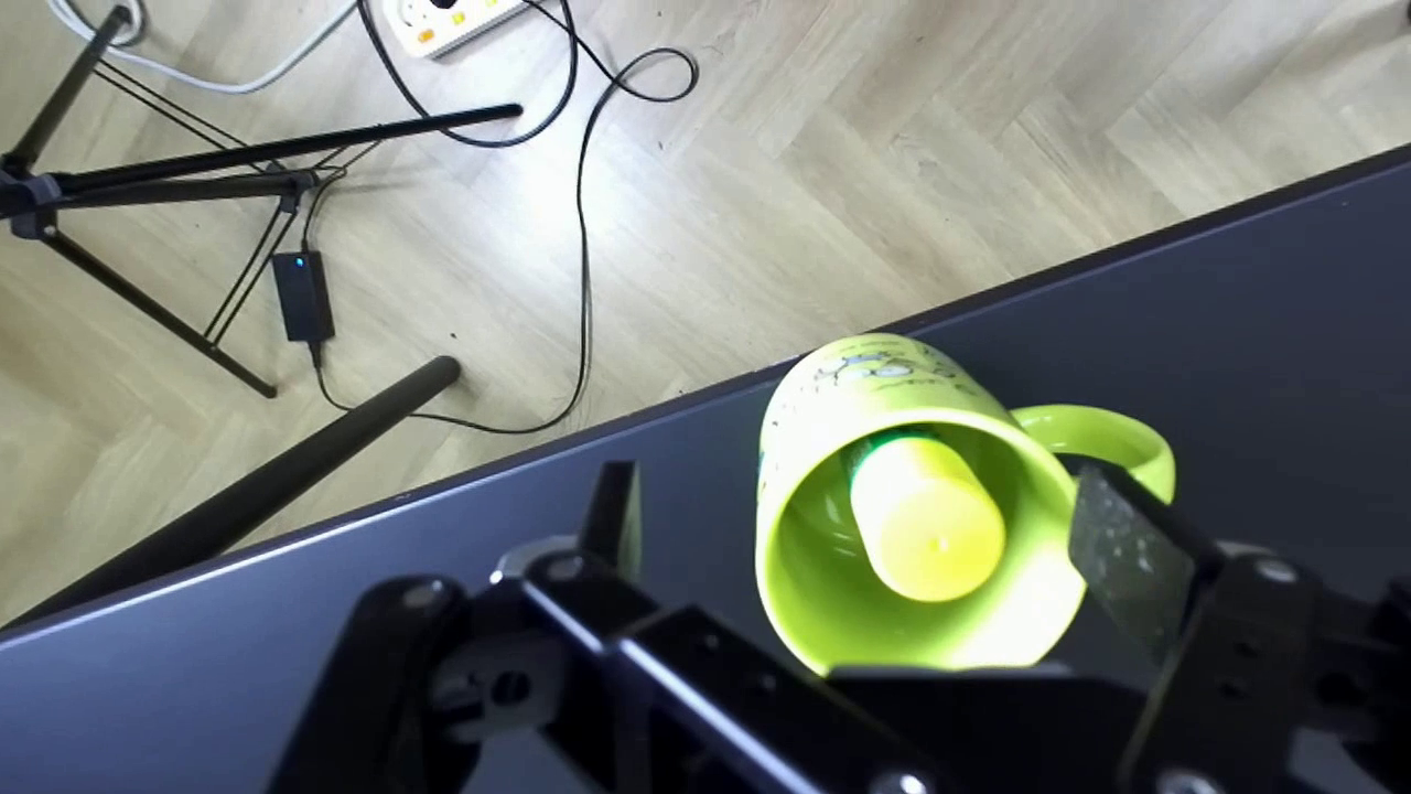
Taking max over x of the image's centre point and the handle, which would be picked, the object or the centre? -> The object
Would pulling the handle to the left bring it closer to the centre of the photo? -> Yes
